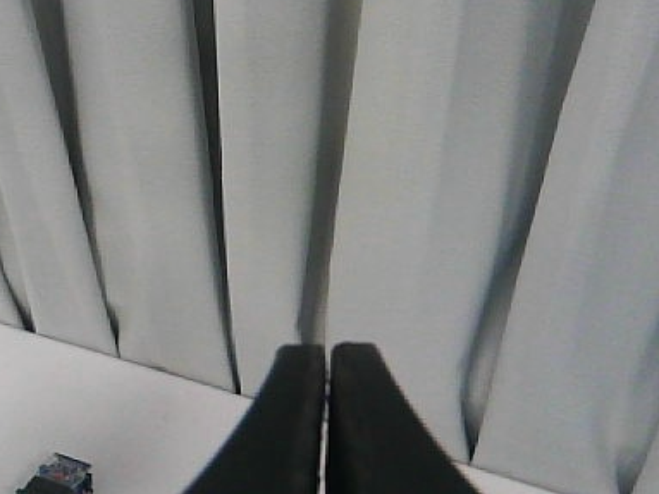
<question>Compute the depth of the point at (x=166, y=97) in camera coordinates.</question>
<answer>574 millimetres</answer>
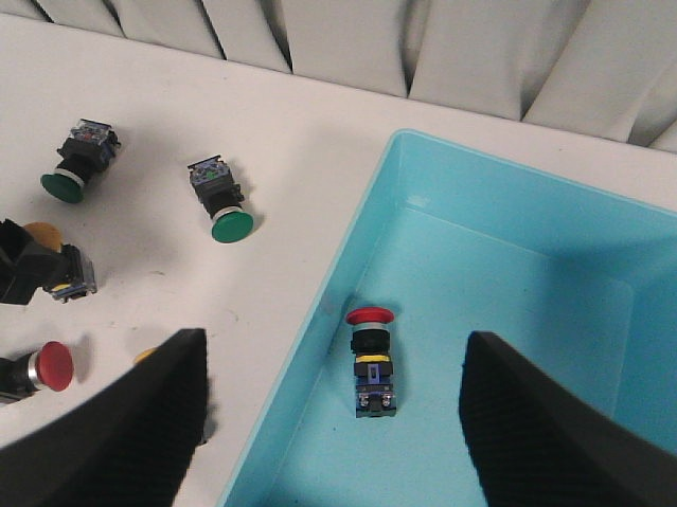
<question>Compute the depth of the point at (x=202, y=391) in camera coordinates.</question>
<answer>111 millimetres</answer>
